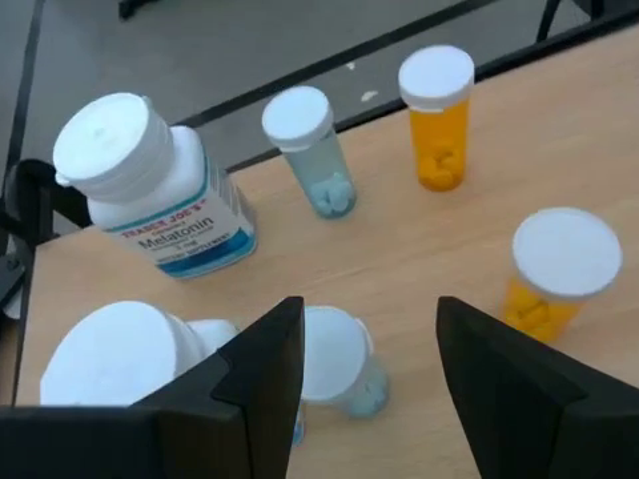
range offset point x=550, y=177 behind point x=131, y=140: 1.7 in
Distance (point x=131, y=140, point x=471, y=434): 5.2 in
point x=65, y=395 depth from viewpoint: 4.1 in
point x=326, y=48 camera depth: 62.7 in
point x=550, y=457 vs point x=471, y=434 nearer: point x=550, y=457
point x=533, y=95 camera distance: 8.3 in
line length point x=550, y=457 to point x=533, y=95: 7.7 in
